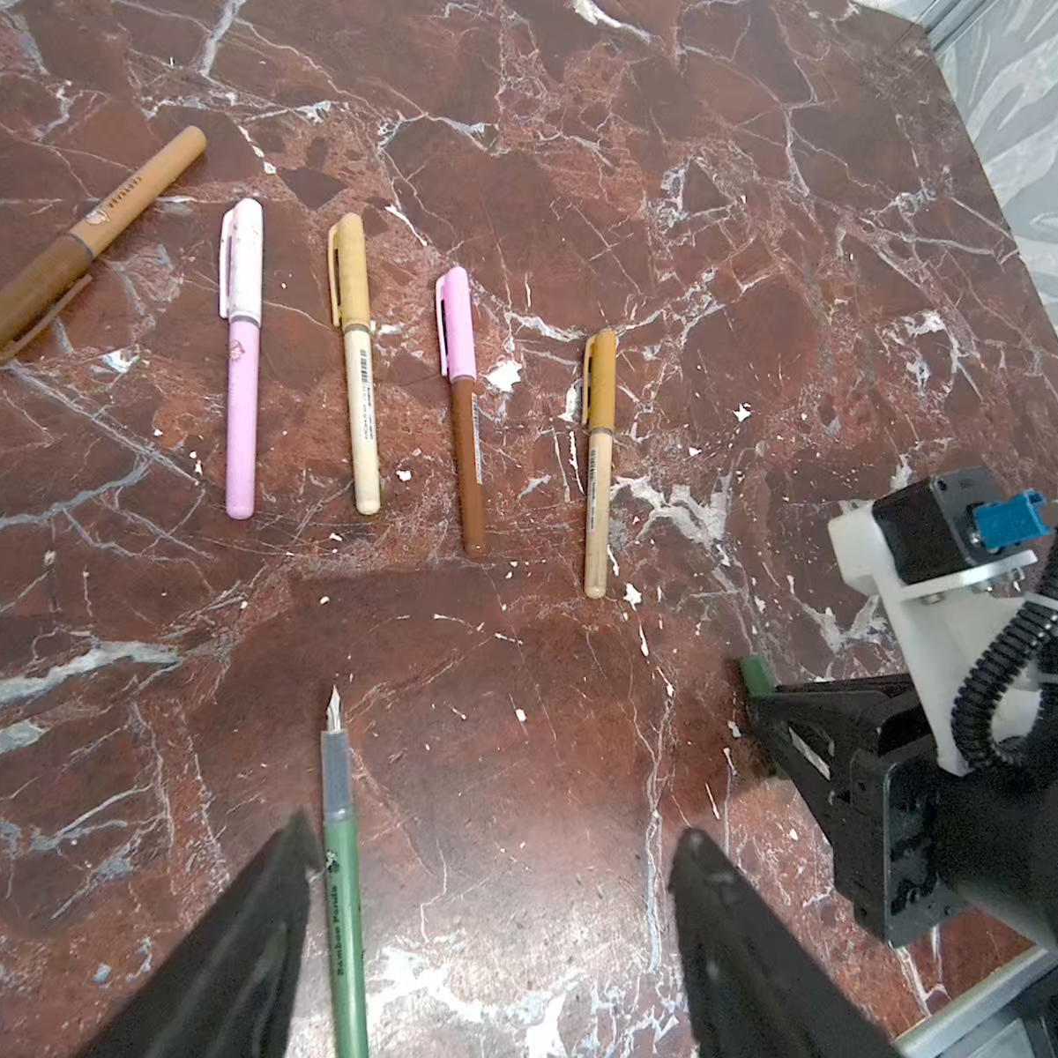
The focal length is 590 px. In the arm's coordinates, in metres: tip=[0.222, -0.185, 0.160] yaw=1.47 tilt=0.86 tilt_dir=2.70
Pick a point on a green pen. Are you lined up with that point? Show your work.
Green pen: pixel (337, 751)
Spot straight below the gripper: (342, 799)
Error right in the image ≈ -0.004 m
Error up in the image ≈ 0.016 m
Image right, in the arm's axes = (cos(yaw), sin(yaw)) = (cos(1.47), sin(1.47)) = (0.101, 0.995)
Image up, in the arm's axes = (-sin(yaw), cos(yaw)) = (-0.995, 0.101)
Move = error right × image right + error up × image up = -0.004 × (0.101, 0.995) + 0.016 × (-0.995, 0.101) = (-0.016, -0.002) m
Goal = tip + move = (0.222, -0.185) + (-0.016, -0.002) = (0.206, -0.187) m
Length of the move = √((-0.016)² + (-0.002)²) = 0.016 m
Lined up (within 0.02 m)? 0.016 < 0.02, so yes
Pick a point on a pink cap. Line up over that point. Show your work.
Pink cap: pixel (454, 284)
Spot straight below the gripper: (342, 799)
Error right in the image ≈ 0.037 m
Error up in the image ≈ 0.224 m
Image right, in the arm's axes = (cos(yaw), sin(yaw)) = (cos(1.47), sin(1.47)) = (0.101, 0.995)
Image up, in the arm's axes = (-sin(yaw), cos(yaw)) = (-0.995, 0.101)
Move = error right × image right + error up × image up = 0.037 × (0.101, 0.995) + 0.224 × (-0.995, 0.101) = (-0.219, 0.059) m
Goal = tip + move = (0.222, -0.185) + (-0.219, 0.059) = (0.003, -0.126) m
Length of the move = √((-0.219)² + 0.059²) = 0.227 m
Already lined up (within 0.02 m)? 0.227 ≥ 0.02, so no
